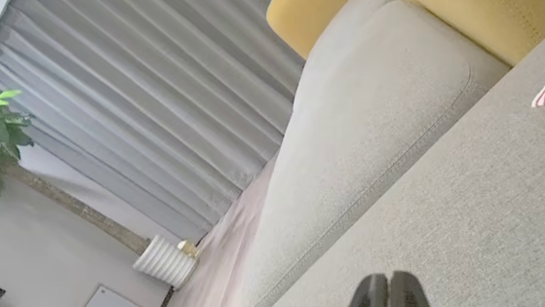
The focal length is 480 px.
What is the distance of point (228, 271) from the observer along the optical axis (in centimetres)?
275.4

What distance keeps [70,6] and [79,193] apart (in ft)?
4.432

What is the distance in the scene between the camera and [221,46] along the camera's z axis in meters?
3.960

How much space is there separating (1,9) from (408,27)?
12.302 feet

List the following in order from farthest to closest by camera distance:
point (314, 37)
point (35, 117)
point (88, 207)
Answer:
1. point (35, 117)
2. point (88, 207)
3. point (314, 37)

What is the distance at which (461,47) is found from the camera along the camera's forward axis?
71.2 cm

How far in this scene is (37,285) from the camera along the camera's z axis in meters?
3.245

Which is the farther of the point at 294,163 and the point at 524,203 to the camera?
the point at 294,163

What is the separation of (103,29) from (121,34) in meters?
0.123

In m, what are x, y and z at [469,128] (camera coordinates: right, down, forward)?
(0.164, -0.024, 0.393)

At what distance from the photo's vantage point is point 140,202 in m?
4.475

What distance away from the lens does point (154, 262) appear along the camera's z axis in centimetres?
376.1

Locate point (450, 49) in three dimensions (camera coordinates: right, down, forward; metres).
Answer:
(0.265, -0.159, 0.722)

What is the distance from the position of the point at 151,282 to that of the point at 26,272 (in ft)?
2.723

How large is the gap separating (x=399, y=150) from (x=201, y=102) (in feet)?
11.741

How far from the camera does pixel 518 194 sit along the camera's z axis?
25.9 centimetres

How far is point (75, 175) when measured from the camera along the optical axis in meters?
4.310

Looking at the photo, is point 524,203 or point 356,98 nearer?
point 524,203

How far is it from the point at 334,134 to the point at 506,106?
49.2cm

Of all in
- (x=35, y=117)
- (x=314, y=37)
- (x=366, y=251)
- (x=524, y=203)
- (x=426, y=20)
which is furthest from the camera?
(x=35, y=117)

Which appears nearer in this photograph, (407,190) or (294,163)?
(407,190)

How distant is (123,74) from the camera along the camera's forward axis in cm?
412.3

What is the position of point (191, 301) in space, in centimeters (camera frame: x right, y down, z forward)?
(-50.7, 92.1, 306.0)
